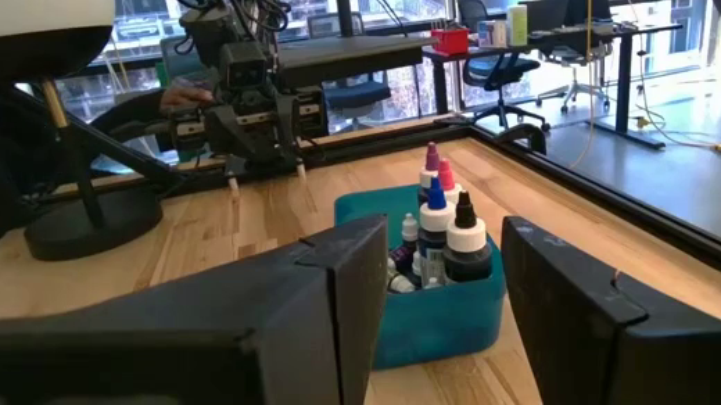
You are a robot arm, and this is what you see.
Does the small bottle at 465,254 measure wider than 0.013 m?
yep
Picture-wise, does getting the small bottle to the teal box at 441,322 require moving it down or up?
down
